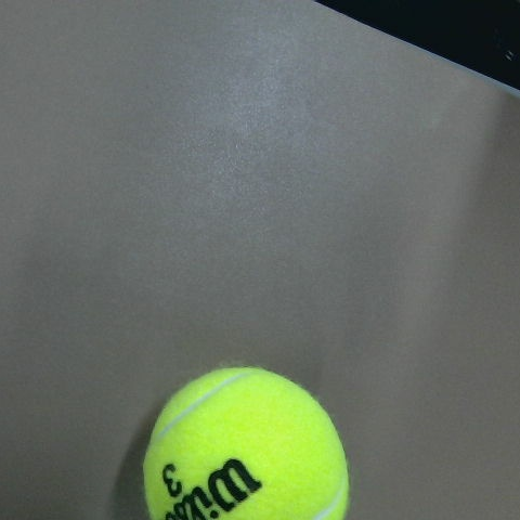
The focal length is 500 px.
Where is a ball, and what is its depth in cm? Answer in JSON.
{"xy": [244, 449], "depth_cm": 14.6}
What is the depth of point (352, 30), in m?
0.236
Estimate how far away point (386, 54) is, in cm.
23.8
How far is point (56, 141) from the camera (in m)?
0.208
